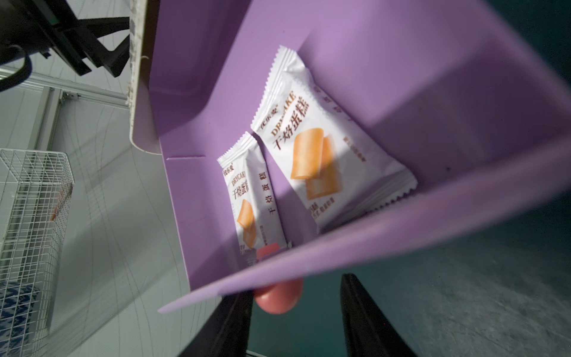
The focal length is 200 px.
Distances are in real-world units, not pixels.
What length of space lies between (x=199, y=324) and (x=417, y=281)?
57.3cm

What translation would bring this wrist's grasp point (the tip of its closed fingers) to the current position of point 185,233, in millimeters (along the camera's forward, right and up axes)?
(65, -82, 8)

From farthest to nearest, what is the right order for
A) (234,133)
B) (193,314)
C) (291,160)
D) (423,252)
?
(193,314) → (423,252) → (234,133) → (291,160)

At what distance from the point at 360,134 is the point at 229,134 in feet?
0.382

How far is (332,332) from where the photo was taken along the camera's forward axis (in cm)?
27.0

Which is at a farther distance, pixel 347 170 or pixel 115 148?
pixel 115 148

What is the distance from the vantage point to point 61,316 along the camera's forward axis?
42.3cm

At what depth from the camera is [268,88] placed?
117 millimetres

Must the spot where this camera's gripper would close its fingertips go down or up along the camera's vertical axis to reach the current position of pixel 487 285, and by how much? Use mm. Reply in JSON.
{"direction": "down", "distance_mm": 32}

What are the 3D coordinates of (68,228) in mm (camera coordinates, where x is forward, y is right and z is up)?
(485, -532, -117)

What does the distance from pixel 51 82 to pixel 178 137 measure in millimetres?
710

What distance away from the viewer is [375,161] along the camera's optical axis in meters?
0.080

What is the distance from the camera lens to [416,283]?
7.83 inches

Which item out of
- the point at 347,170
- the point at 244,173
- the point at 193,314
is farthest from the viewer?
the point at 193,314

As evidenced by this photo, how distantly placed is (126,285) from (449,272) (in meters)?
0.654

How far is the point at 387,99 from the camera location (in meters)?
0.081

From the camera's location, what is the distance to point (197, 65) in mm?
174

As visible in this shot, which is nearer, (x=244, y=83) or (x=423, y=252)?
(x=244, y=83)

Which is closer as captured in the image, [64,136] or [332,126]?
[332,126]

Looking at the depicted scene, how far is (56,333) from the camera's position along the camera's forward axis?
0.412m

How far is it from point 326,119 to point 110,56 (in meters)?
0.306

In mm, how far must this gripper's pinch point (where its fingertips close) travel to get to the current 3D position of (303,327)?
270

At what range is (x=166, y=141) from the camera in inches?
6.85

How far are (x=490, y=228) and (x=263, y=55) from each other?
216 mm

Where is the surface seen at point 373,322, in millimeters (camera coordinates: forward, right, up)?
(66, 29, -45)

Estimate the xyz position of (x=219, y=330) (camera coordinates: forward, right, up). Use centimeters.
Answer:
(7.0, -2.4, -5.1)

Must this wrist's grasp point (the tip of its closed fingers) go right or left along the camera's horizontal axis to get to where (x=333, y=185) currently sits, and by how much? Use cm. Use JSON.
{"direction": "right", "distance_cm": 2.0}
